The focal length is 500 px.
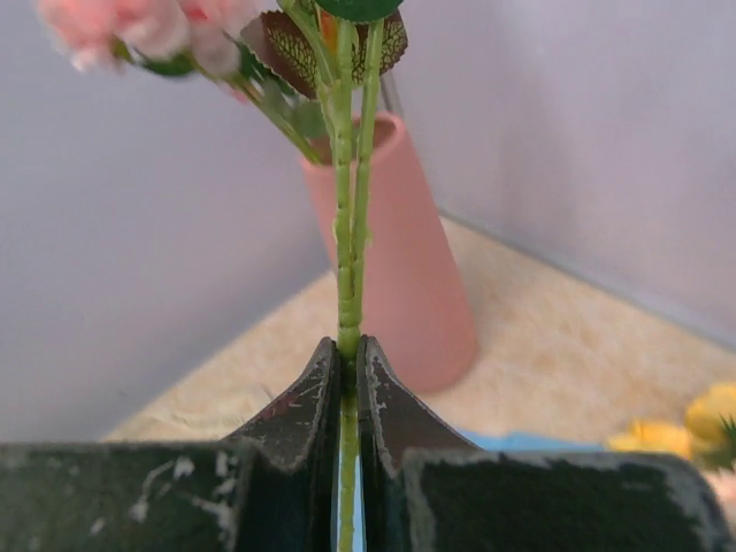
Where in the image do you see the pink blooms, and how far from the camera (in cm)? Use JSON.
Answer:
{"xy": [125, 23], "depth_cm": 23.6}

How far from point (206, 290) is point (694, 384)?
1.866ft

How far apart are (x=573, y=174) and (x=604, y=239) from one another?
8.1 centimetres

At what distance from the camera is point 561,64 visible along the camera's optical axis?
45.6 cm

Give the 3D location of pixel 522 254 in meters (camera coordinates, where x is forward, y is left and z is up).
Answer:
(0.632, -0.196, 0.027)

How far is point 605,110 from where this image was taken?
1.464ft

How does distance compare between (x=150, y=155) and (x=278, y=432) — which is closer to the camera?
(x=278, y=432)

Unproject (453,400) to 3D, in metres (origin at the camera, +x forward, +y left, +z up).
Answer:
(0.508, -0.088, -0.128)

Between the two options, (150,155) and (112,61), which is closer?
(112,61)

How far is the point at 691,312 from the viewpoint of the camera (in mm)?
493

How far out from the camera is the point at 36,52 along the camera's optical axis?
463mm

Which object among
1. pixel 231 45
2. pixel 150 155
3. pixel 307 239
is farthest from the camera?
pixel 307 239

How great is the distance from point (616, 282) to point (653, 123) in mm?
196

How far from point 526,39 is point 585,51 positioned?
0.064 metres

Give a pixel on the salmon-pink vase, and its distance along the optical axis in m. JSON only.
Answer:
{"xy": [396, 253], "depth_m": 0.404}

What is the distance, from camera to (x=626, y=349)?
19.45 inches

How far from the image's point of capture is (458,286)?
1.558ft

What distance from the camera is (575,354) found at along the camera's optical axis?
0.506m

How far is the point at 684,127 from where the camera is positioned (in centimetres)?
39.6
